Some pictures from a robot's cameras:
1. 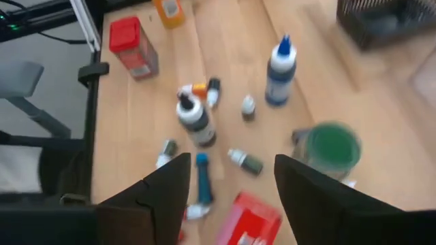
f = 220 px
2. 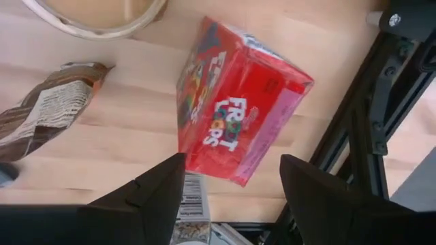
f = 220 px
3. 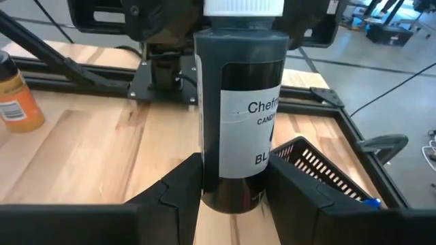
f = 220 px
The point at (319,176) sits 32 centimeters from the camera.
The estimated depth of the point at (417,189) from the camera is 151 centimeters.
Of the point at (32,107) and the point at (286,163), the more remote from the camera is the point at (32,107).
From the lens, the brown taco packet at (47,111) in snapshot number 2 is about 14 centimeters away.
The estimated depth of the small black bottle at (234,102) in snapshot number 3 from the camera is 8 centimeters.
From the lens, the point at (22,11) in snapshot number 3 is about 238 centimeters away.
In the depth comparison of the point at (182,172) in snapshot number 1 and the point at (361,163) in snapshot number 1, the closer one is the point at (182,172) in snapshot number 1.
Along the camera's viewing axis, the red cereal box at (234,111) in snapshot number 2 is 10 centimeters out.
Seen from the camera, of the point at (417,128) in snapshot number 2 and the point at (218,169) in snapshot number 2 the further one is the point at (417,128) in snapshot number 2.
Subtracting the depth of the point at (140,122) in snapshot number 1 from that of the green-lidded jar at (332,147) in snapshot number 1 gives -17 centimeters.
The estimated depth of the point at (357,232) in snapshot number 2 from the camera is 6 centimeters.
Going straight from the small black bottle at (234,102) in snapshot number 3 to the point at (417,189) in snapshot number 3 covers 205 centimeters.
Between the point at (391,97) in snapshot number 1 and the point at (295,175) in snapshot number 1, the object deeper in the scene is the point at (391,97) in snapshot number 1.
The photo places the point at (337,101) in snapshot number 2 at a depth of 25 centimeters.
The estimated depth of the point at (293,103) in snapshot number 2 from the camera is 10 centimeters.
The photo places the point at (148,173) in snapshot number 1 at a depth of 32 centimeters.
